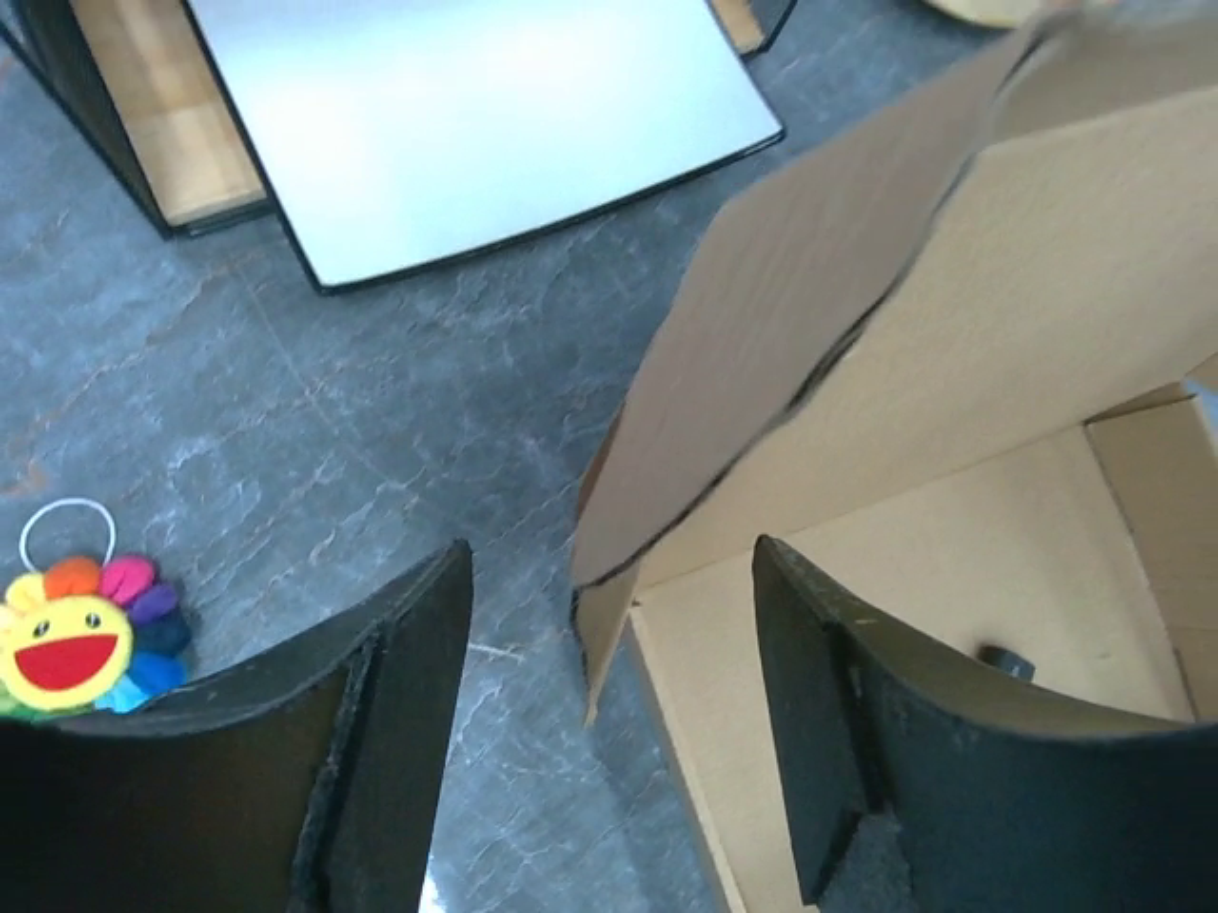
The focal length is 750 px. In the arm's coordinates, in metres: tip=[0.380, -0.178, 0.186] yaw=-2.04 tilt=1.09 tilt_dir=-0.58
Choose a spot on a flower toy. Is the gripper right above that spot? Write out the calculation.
Flower toy: pixel (77, 634)
Spot straight below the gripper: (537, 584)
Error right in the picture ≈ -0.164 m
Error up in the picture ≈ -0.019 m
Picture right, in the arm's axes = (cos(yaw), sin(yaw)) = (cos(-2.04), sin(-2.04)) = (-0.452, -0.892)
Picture up, in the arm's axes = (-sin(yaw), cos(yaw)) = (0.892, -0.452)
Move = error right · picture right + error up · picture up = -0.164 · (-0.452, -0.892) + (-0.019) · (0.892, -0.452) = (0.057, 0.155) m
Goal = tip + move = (0.380, -0.178) + (0.057, 0.155) = (0.437, -0.023) m
Length of the move = √(0.057² + 0.155²) = 0.165 m
Lined up (within 0.02 m)? 0.165 ≥ 0.02, so no
